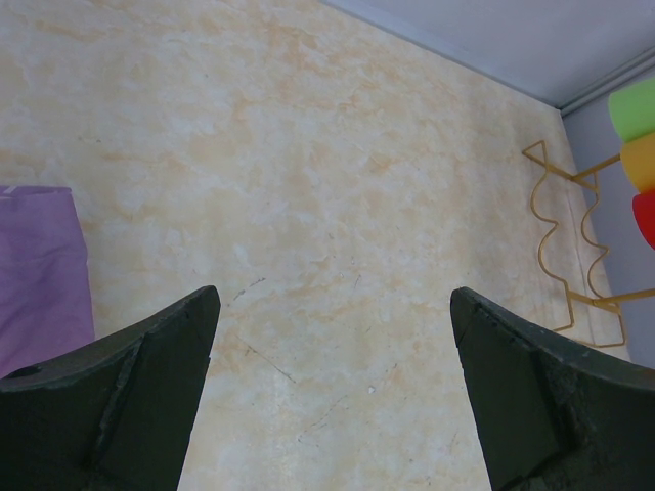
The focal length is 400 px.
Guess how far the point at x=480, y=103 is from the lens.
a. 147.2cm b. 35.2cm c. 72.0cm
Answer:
c
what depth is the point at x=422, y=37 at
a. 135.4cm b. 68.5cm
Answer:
b
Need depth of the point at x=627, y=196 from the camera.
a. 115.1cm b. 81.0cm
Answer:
b
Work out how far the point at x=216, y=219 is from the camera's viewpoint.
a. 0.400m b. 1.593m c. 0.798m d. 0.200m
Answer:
a
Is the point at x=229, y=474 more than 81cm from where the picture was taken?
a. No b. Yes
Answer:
a
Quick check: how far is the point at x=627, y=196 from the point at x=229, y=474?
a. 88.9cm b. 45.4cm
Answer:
a
